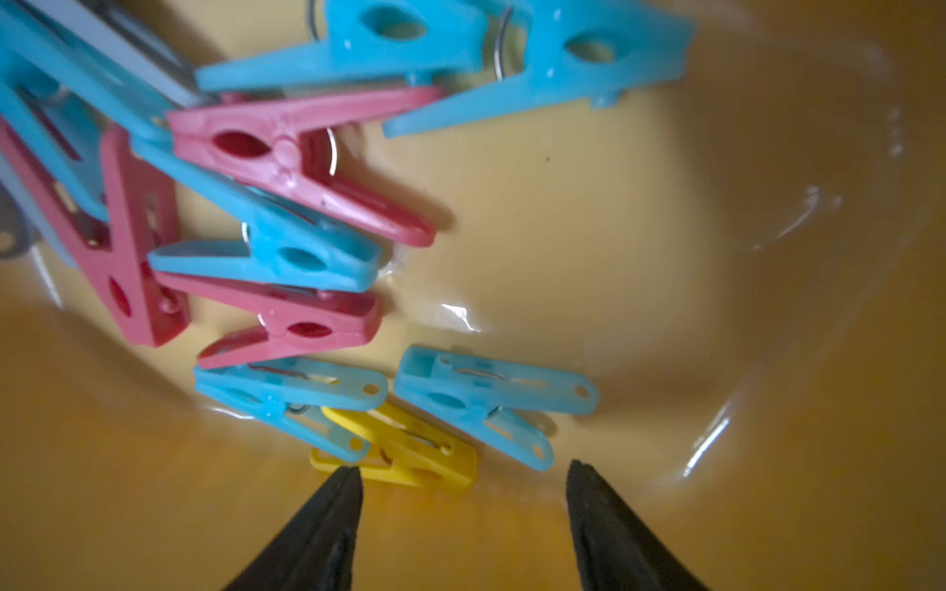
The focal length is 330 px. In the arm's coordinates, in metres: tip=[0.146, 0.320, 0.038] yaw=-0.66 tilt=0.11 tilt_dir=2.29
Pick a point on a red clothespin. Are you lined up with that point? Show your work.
Red clothespin: at (261, 142)
Where the gripper would land: (474, 430)
Gap right in the image ~ -0.047 m
Gap up in the image ~ 0.083 m
Image right, in the arm's axes = (cos(yaw), sin(yaw)) = (cos(-0.66), sin(-0.66)) = (0.790, -0.613)
Image up, in the arm's axes = (-sin(yaw), cos(yaw)) = (0.613, 0.790)
Move = gap right * image right + gap up * image up = -0.047 * (0.790, -0.613) + 0.083 * (0.613, 0.790) = (0.014, 0.094) m
Goal = tip + move = (0.146, 0.320) + (0.014, 0.094) = (0.160, 0.414) m
Length of the move = sqrt(0.014**2 + 0.094**2) = 0.095 m
Lined up (within 0.02 m)? 0.095 >= 0.02, so no
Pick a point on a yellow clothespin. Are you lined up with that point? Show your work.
Yellow clothespin: at (415, 454)
Where the gripper would land: (474, 430)
Gap right in the image ~ -0.018 m
Gap up in the image ~ -0.003 m
Image right, in the arm's axes = (cos(yaw), sin(yaw)) = (cos(-0.66), sin(-0.66)) = (0.790, -0.613)
Image up, in the arm's axes = (-sin(yaw), cos(yaw)) = (0.613, 0.790)
Move = gap right * image right + gap up * image up = -0.018 * (0.790, -0.613) + (-0.003) * (0.613, 0.790) = (-0.016, 0.009) m
Goal = tip + move = (0.146, 0.320) + (-0.016, 0.009) = (0.130, 0.329) m
Length of the move = sqrt((-0.016)**2 + 0.009**2) = 0.018 m
Lined up (within 0.02 m)? 0.018 < 0.02, so yes
